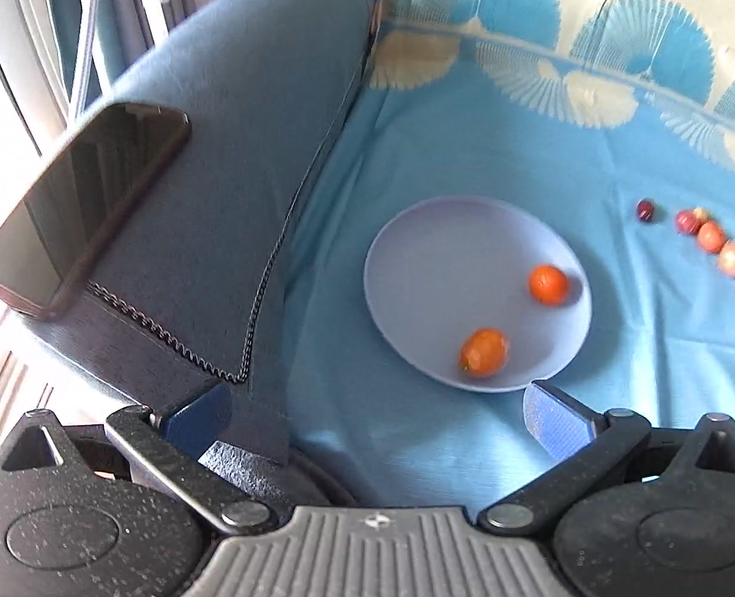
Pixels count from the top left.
Between the sofa at pixel (249, 125) and the spot at pixel (500, 32), the nearer to the camera turns out to be the sofa at pixel (249, 125).
The spot at pixel (322, 485) has a depth from the camera of 294 mm.
In camera coordinates, the spot at pixel (98, 252) has a depth of 208 mm.
The z-distance from the camera to the black phone at pixel (86, 204) is 218 mm.
The depth of the spot at pixel (22, 260) exceeds that of the spot at pixel (705, 472) by 132 mm.
From the viewpoint of this photo, the spot at pixel (80, 152) is 233 mm away.
